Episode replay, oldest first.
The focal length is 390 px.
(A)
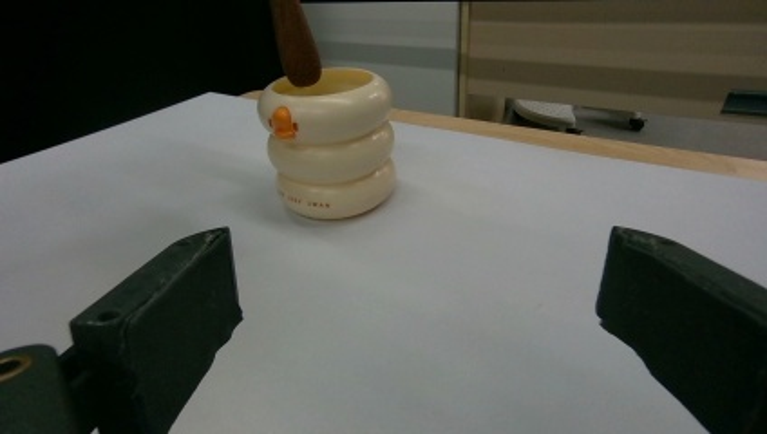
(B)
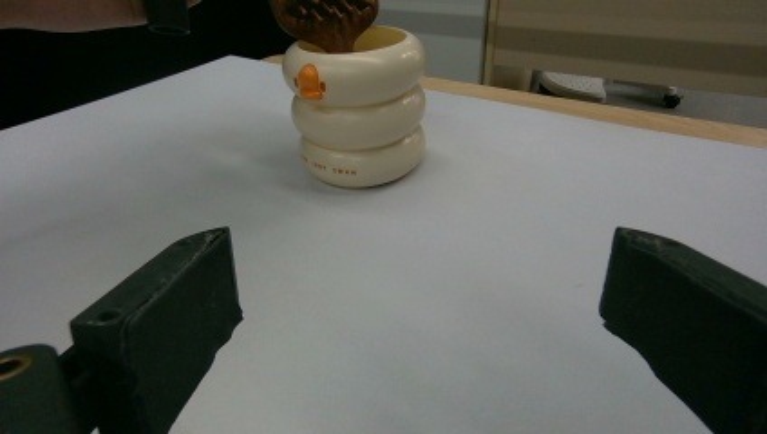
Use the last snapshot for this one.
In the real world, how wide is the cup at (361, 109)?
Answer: 9.6 centimetres
